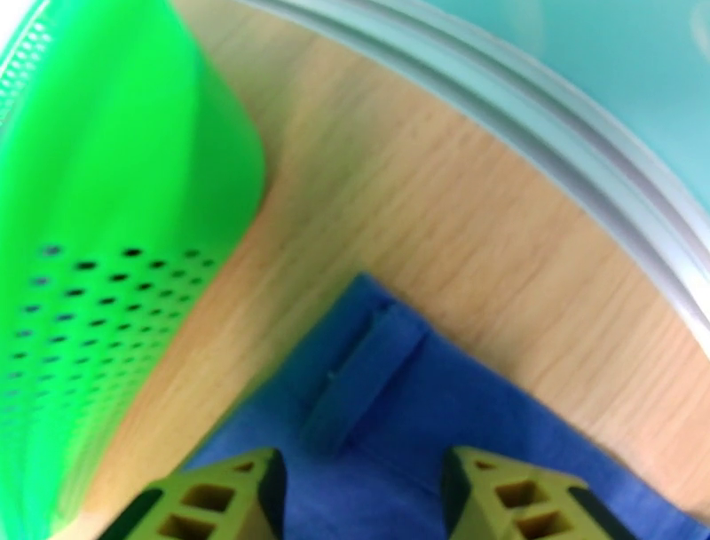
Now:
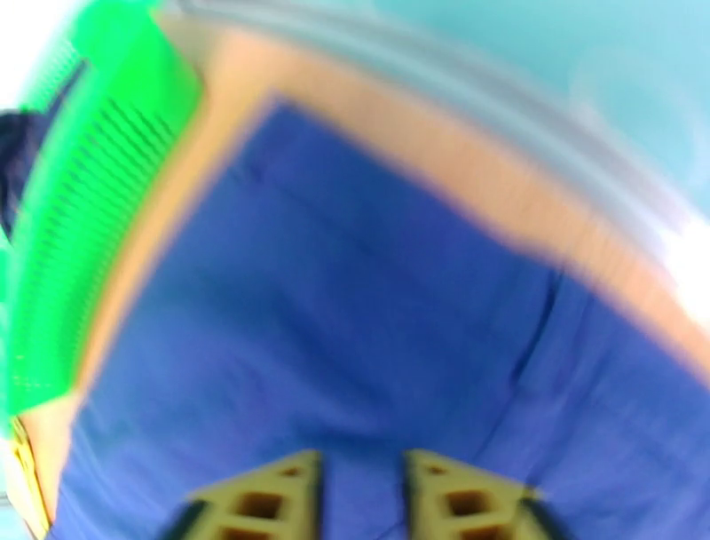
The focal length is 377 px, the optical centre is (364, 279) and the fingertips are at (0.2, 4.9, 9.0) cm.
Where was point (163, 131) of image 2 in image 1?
[191, 265]
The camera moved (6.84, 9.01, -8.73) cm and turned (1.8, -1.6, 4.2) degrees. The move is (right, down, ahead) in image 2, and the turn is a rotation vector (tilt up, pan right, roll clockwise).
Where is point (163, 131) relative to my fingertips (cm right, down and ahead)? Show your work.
In image 1: (191, 265)
Lens distortion: too large to triangulate
Depth ≈ 18.3 cm
Right of the camera ≈ -11.9 cm
Down from the camera ≈ -8.7 cm
Offset = (right, down, depth) - fingertips = (-11.9, -8.7, 18.3) - (0.2, 4.9, 9.0) = (-12.1, -13.6, 9.3) cm
Between the fingers? no
